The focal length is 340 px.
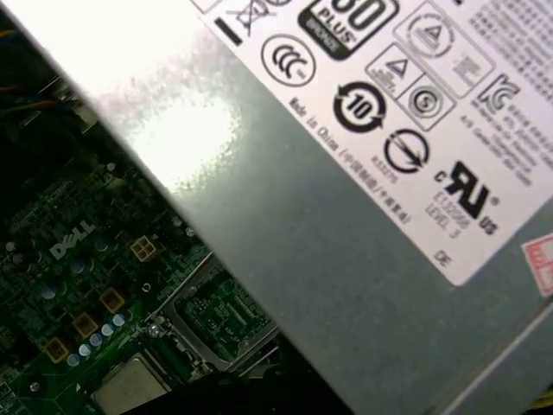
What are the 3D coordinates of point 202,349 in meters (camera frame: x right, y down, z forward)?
(-0.038, 0.071, 0.174)

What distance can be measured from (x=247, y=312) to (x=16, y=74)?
5.75 inches

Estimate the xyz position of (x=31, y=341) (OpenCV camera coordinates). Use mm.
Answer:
(-127, 67, 175)

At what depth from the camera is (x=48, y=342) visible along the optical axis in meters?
0.168

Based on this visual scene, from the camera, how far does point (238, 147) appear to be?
0.142 feet

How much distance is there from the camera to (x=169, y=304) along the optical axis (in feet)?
0.583

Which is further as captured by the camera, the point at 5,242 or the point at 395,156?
the point at 5,242

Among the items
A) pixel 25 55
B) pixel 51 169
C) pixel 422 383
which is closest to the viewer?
pixel 422 383

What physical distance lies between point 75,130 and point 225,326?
12.0cm

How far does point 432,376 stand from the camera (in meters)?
0.041

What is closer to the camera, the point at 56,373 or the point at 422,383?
the point at 422,383

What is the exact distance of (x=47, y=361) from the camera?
0.571ft

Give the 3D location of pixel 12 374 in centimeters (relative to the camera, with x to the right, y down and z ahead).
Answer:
(-13.5, 8.3, 17.3)

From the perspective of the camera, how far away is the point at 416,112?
44 millimetres

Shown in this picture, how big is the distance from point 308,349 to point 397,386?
0.011 metres

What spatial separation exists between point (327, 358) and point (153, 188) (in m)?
0.163

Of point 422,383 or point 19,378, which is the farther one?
point 19,378

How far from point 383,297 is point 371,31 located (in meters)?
0.035

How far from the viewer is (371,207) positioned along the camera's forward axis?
43mm

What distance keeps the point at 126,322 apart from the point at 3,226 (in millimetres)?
84

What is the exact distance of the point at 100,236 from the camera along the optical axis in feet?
0.593

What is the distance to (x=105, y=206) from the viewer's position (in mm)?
183

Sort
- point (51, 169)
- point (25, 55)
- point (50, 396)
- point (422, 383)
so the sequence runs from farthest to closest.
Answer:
point (50, 396), point (51, 169), point (25, 55), point (422, 383)
